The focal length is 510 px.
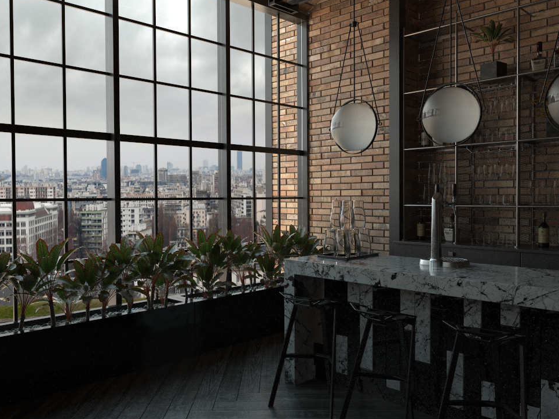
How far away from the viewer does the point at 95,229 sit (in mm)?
4345

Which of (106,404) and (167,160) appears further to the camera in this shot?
(167,160)

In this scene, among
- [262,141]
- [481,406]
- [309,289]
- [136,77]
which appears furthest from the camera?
[262,141]

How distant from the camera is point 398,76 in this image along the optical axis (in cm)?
522

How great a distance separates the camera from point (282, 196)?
19.4 feet

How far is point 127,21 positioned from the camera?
4.52 m

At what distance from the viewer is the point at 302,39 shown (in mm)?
6119

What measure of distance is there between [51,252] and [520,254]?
371 cm

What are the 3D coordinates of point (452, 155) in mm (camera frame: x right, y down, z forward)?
(1776, -553, 5263)

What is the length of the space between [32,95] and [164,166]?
127 centimetres

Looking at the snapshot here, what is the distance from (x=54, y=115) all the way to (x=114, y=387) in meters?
2.15

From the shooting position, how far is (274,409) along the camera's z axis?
10.7 ft

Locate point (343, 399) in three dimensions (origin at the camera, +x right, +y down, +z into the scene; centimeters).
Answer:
(42, 126, 342)

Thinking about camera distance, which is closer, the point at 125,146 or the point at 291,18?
the point at 125,146

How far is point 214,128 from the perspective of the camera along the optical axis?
5215 mm

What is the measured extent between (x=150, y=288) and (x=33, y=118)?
1774 millimetres

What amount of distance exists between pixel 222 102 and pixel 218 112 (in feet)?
0.36

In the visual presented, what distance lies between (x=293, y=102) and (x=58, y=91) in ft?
9.02

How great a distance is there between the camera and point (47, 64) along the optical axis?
4.04 metres

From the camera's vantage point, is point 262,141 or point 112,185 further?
point 262,141

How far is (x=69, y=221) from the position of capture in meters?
4.19

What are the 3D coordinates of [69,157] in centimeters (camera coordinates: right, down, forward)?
(-171, -42, 418)

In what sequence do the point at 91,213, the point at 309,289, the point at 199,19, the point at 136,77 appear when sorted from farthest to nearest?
the point at 199,19 → the point at 136,77 → the point at 91,213 → the point at 309,289
